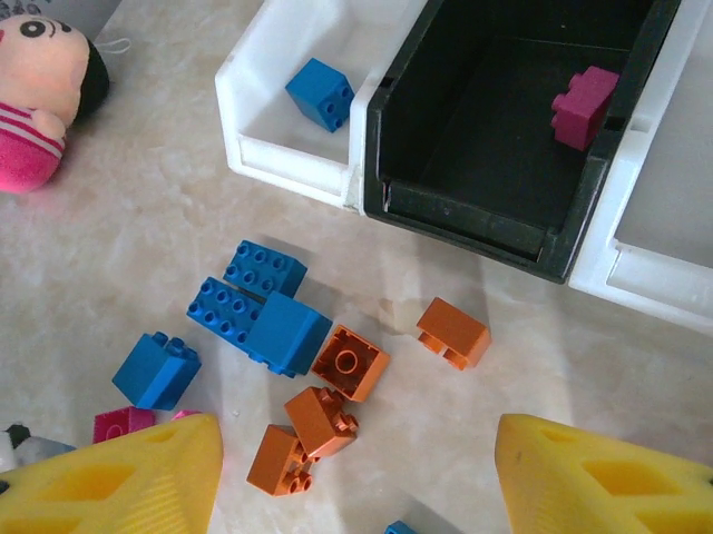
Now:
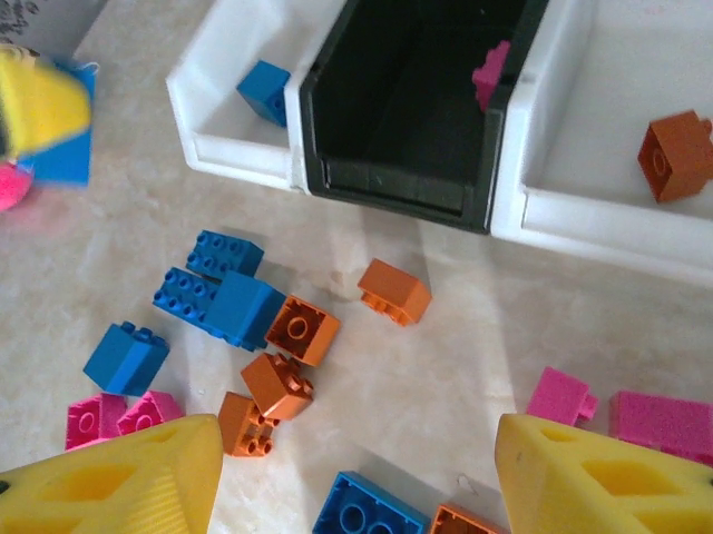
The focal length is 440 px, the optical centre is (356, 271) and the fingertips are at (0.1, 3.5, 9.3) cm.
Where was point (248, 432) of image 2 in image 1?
[290, 469]
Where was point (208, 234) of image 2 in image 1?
[250, 245]
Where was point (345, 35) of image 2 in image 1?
[420, 48]
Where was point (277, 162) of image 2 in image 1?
[332, 178]
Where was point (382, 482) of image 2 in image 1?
out of view
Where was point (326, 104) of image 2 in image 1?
[394, 122]
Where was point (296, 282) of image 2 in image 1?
[342, 305]
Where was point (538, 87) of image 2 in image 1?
[652, 137]
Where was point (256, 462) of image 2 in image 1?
[293, 497]
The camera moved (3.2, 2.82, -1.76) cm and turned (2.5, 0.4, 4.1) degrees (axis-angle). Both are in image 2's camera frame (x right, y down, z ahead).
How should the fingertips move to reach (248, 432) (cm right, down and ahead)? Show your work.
Match in image 1: (290, 469)
Lens distortion: small
Corrected for the turn = (290, 469) rotated by (-2.5, -0.4, -4.1) degrees = (301, 497)
Disparity in y = 497 − 432 = 65 px
Pixels from centre = 497 − 271 = 226 px
Depth = (focal length × move down − pixels from centre × move ahead) / disparity = (440 × 2.82 − 226 × (-1.76)) / 65 = (1240.8 − (-397.76)) / 65 = 1638.56 / 65 = 25.2 cm
Right of the camera = (x − centre x) × depth / focal length = (248 − 356) × 25.2 / 440 = -6.2 cm
Down from the camera = (y − centre y) × depth / focal length = (432 − 271) × 25.2 / 440 = 9.2 cm
Offset = (right, down, depth) − fingertips = (-6.2, 9.2, 25.2) − (0.1, 3.5, 9.3) = (-6.3, 5.7, 15.9) cm
Would closing now pinch that exact spot? no
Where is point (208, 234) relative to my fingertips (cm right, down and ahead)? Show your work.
Match in image 1: (250, 245)
Lens distortion: small
Corrected for the turn = (250, 245) rotated by (-2.5, -0.4, -4.1) degrees = (246, 272)
Disparity in x = 246 − 208 = 38 px
Pixels from centre = 246 − 356 = -110 px
Depth = (focal length × move right − pixels from centre × move ahead) / disparity = (440 × 3.2 − (-110) × (-1.76)) / 38 = (1408 − 193.6) / 38 = 1214.4 / 38 = 32.0 cm
Right of the camera = (x − centre x) × depth / focal length = (208 − 356) × 32.0 / 440 = -10.8 cm
Down from the camera = (y − centre y) × depth / focal length = (234 − 271) × 32.0 / 440 = -2.7 cm
Offset = (right, down, depth) − fingertips = (-10.8, -2.7, 32.0) − (0.1, 3.5, 9.3) = (-10.9, -6.2, 22.7) cm
Would closing now pinch that exact spot? no
